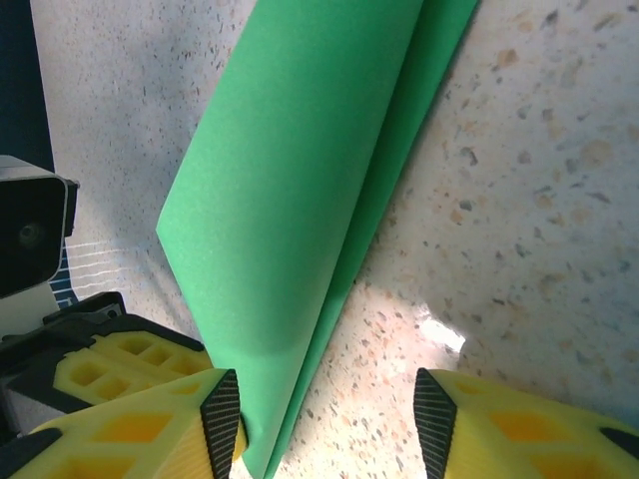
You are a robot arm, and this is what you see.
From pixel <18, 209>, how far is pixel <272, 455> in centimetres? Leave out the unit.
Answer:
11.9
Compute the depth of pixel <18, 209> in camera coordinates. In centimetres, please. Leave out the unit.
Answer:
12.5
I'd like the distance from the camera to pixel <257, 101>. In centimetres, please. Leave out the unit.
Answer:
8.4
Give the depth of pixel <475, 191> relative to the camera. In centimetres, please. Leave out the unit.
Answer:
8.4
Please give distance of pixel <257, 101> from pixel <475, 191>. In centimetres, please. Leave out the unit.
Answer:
5.1
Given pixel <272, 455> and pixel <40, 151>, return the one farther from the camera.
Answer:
pixel <40, 151>
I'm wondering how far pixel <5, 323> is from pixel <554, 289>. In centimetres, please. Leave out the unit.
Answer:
18.2
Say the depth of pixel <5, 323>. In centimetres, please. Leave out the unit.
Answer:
14.8
